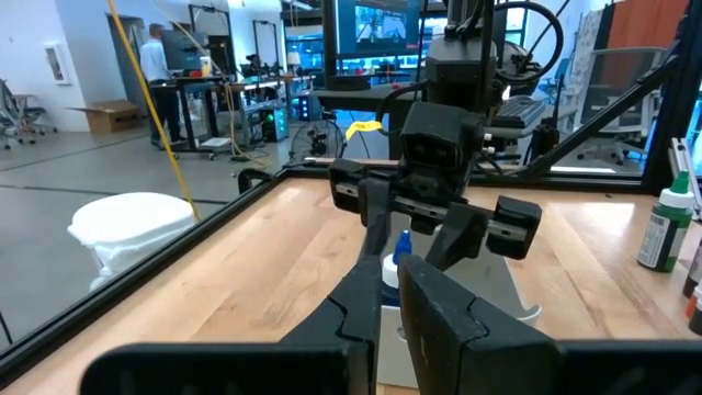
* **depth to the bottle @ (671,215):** 393 millimeters
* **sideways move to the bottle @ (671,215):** right by 344 millimeters
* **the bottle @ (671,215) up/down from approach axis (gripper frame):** down by 93 millimeters
